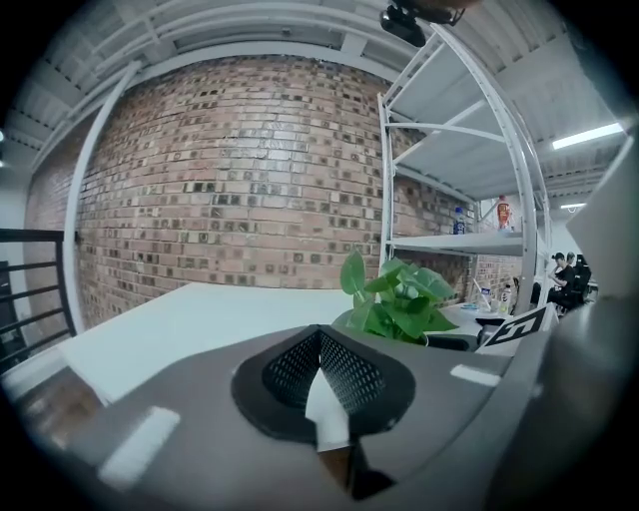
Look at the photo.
### If you measured from the camera, would pixel (294, 266) or pixel (442, 267) be closer?
pixel (294, 266)

### Quick one: depth of pixel (276, 164), in centimeters? A rough figure will do.
61 centimetres

### the depth at pixel (396, 161), in centimeters? A rough figure will do.
64 centimetres

### am i right that pixel (302, 130) is further from camera than pixel (210, 338)
yes

### Where along the depth axis is pixel (269, 140), counting from the camera, in centimeters? A rough figure will do.
60 centimetres

### what is distance between pixel (294, 266) and pixel (276, 164)
In centimeters, please. A rough figure will do.
47 centimetres

